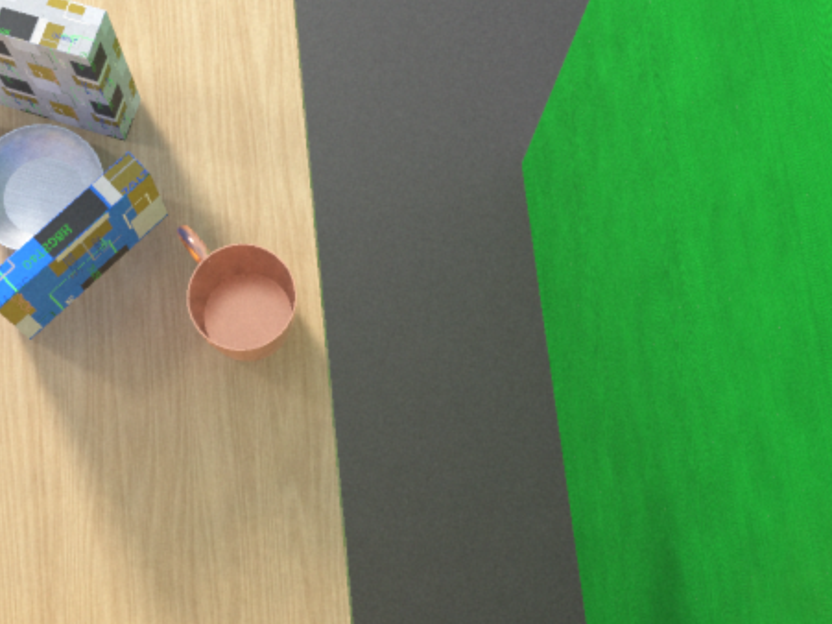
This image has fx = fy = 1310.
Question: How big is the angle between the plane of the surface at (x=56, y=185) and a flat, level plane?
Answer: Approximately 0 deg

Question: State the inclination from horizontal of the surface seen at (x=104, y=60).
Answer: Approximately 90 deg

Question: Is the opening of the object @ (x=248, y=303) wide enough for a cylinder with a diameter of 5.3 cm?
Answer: Yes

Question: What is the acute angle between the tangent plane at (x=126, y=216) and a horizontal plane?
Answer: Approximately 90 deg

